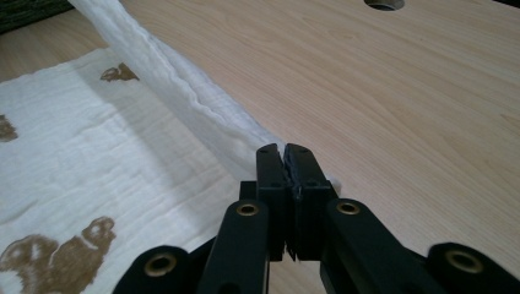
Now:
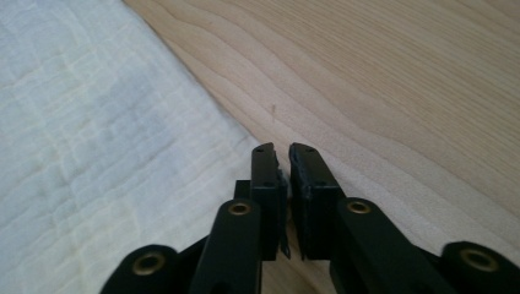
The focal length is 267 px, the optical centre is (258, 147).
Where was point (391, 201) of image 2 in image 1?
hidden
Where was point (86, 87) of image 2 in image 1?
[114, 160]
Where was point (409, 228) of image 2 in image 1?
hidden
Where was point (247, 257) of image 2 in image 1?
on the gripper
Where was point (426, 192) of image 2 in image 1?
hidden
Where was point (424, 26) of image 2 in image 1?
[353, 127]
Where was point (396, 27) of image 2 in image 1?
[335, 126]
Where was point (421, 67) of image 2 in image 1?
[350, 156]
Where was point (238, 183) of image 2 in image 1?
on the gripper
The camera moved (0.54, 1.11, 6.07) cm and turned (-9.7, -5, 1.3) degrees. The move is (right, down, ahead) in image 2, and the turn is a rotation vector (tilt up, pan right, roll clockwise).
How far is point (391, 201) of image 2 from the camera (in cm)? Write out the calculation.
Match in image 1: hidden, so can't triangulate
Depth: about 10.5 cm
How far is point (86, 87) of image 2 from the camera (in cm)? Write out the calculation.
Match in image 1: (114, 160)
Lens distortion: small
Corrected for the turn = (114, 160) rotated by (9.7, 5, -1.3) degrees = (142, 118)
Disparity in x = 142 - 86 = 56 px
Pixels from centre = 142 - 258 = -116 px
Depth = (focal length * move right - pixels from centre * move ahead) / disparity = (267 * 0.54 - (-116) * 6.07) / 56 = (144.18 - (-704.12)) / 56 = 848.3 / 56 = 15.1 cm
